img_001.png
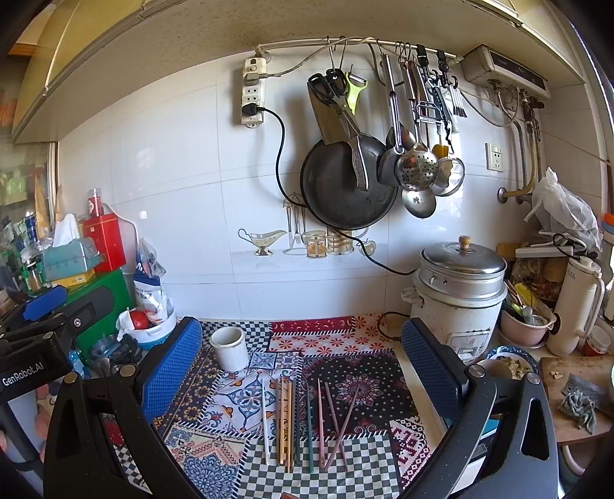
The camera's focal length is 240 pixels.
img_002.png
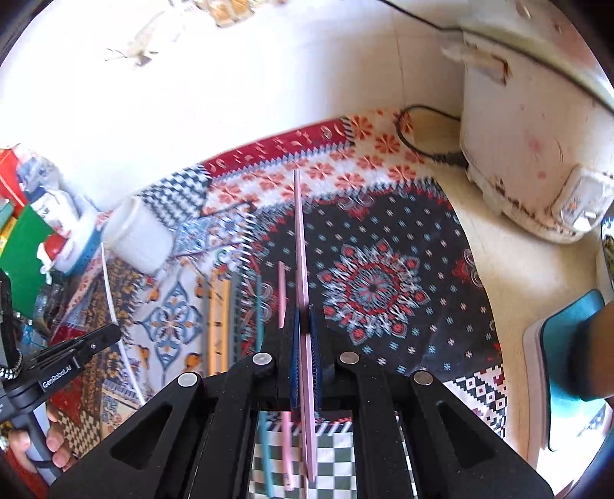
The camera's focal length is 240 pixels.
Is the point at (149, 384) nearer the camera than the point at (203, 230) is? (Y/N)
Y.
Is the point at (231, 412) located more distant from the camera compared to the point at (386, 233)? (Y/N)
N.
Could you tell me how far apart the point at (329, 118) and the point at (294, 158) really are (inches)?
~3.3 inches.
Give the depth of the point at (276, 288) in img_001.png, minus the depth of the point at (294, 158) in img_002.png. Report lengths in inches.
12.5 inches.
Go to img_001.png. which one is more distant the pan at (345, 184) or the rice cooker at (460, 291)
The pan.
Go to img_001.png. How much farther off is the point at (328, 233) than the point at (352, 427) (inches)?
~10.2 inches.
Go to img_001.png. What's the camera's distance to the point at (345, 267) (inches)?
~25.5 inches.
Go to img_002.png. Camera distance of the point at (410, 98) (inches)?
~10.7 inches.
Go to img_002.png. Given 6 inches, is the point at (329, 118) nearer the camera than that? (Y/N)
N.
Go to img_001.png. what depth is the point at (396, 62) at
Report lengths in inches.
~17.1 inches.
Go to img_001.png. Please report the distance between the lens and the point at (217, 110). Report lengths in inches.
~21.2 inches.
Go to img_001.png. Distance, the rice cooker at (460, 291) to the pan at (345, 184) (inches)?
~13.5 inches.
